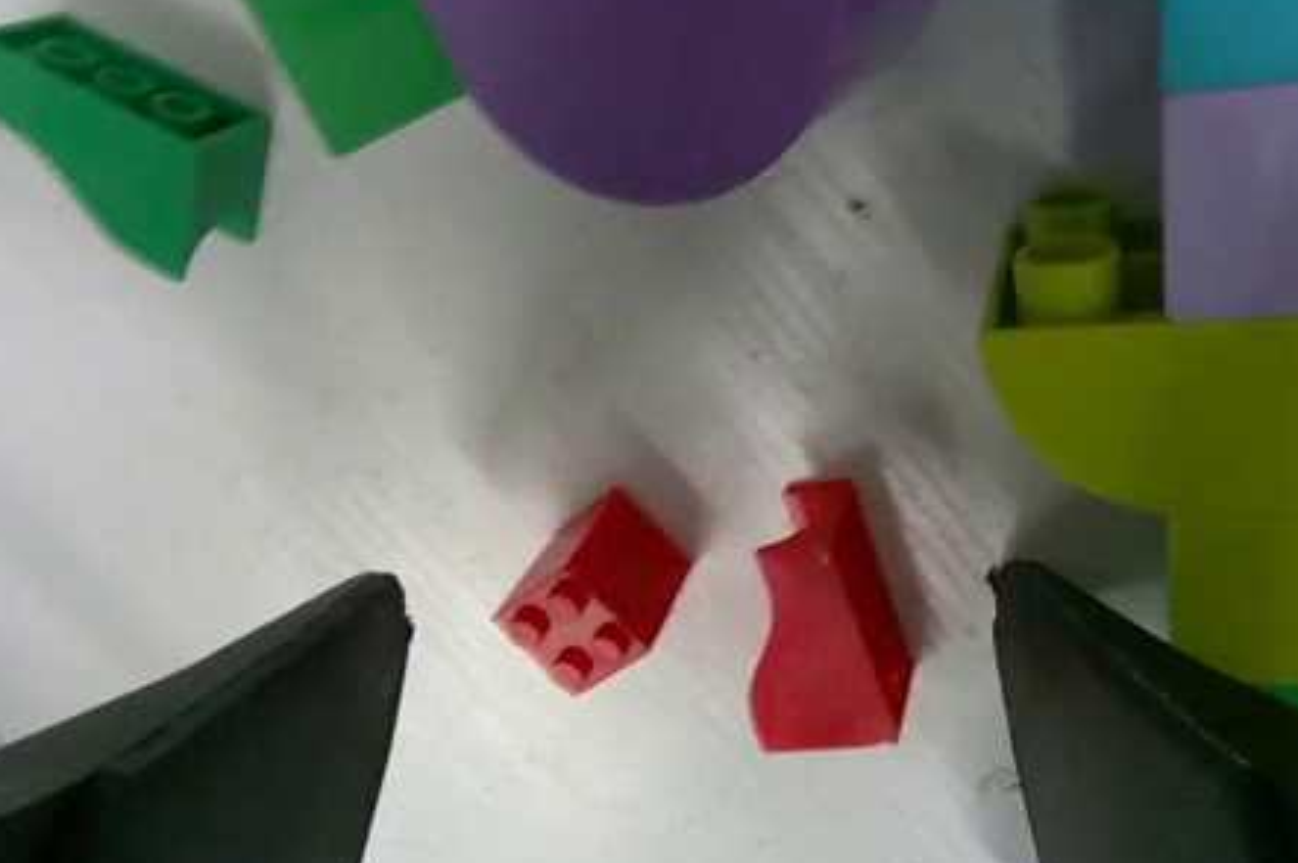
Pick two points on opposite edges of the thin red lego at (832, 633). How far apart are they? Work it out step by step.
Actual size ≈ 3.6 cm
Endpoints: (832, 479), (832, 747)
Apparent size = 747 - 479 = 268 px
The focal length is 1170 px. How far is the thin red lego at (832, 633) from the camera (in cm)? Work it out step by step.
Distance from the camera = focal length * actual size / apparent size = 1170 * 3.6 / 268 = 15.7 cm
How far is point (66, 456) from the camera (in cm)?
18.8
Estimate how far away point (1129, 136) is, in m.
0.119
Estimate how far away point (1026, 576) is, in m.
0.138
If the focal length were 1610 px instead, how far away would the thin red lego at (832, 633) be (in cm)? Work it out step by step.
Distance from the camera = focal length * actual size / apparent size = 1610 * 3.6 / 268 = 21.6 cm
